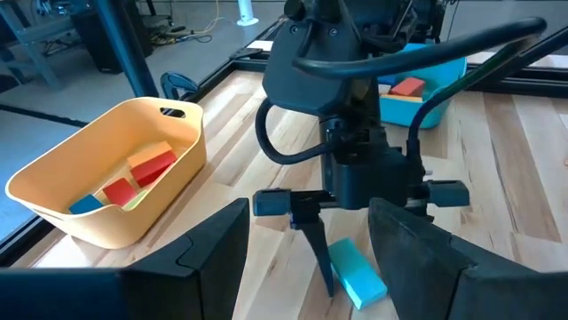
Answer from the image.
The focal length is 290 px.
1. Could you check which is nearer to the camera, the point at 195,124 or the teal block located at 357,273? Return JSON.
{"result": "teal block located at 357,273"}
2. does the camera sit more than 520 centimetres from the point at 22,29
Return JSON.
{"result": false}
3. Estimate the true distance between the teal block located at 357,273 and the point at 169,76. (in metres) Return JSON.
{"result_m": 0.505}
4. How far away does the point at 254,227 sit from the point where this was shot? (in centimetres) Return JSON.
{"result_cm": 32.7}
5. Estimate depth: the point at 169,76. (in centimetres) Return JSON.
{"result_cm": 56.9}
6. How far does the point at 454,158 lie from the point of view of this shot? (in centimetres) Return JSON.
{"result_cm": 37.8}
